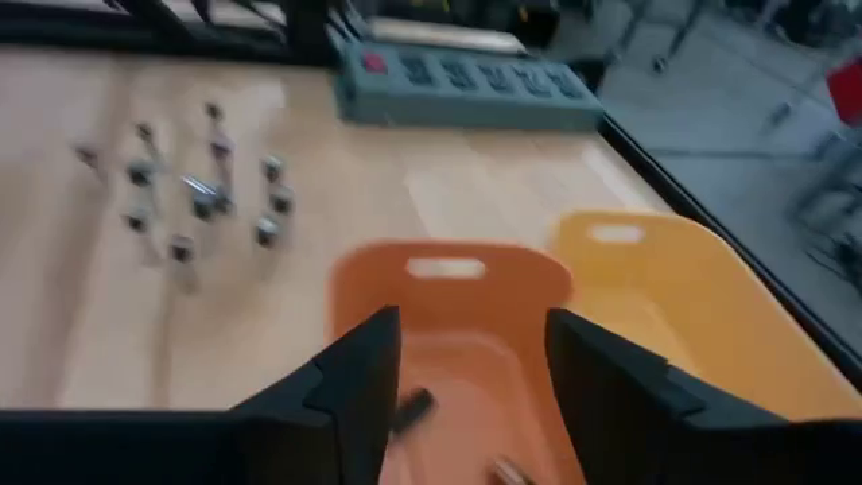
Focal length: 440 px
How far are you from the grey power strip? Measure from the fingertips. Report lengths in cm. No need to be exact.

40

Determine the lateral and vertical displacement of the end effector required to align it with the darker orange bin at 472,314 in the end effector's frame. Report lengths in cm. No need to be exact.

right by 1; down by 9

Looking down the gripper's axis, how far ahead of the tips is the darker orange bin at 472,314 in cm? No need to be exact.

16

